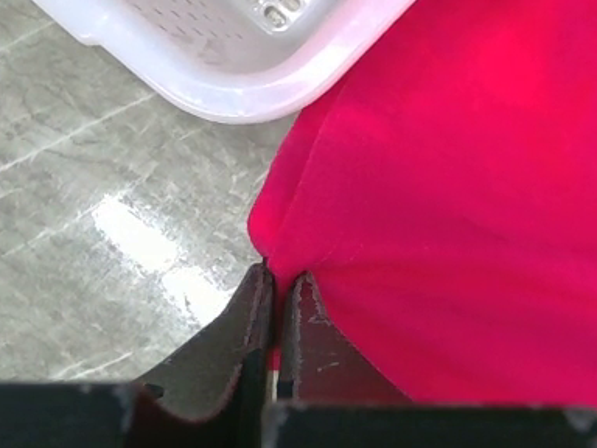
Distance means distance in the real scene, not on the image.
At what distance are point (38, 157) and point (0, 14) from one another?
0.229 ft

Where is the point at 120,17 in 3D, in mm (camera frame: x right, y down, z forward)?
(-53, -61, 179)

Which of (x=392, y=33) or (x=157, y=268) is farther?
(x=157, y=268)

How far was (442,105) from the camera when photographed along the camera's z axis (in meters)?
0.256

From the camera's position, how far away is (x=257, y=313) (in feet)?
0.367

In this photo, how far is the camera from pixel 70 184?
291mm

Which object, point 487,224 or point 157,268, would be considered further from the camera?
point 157,268

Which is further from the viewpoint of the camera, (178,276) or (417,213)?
(178,276)

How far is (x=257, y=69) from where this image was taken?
0.188 m

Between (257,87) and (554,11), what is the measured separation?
0.519ft

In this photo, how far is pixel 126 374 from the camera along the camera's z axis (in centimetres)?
29.7

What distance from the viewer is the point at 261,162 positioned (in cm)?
28.4

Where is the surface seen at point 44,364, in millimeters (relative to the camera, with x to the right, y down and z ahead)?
(-124, 69, 300)

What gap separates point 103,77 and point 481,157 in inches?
6.96

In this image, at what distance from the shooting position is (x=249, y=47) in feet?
0.826

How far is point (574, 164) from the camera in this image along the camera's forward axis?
0.261 metres

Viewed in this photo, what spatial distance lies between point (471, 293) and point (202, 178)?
13.2 cm

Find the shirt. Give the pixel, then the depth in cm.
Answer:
(562, 143), 26.1 cm
